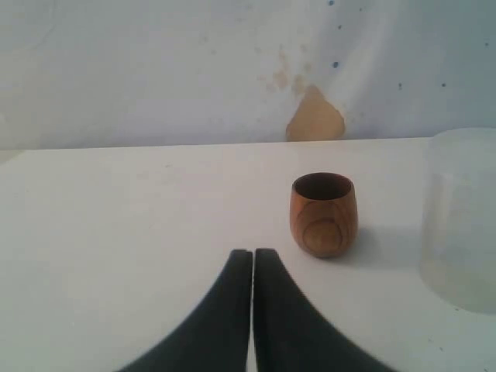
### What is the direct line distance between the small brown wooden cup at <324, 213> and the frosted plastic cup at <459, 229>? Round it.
18 centimeters.

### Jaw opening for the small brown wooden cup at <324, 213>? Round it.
7 centimeters.

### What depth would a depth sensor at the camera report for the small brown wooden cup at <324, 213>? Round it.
39 centimeters.

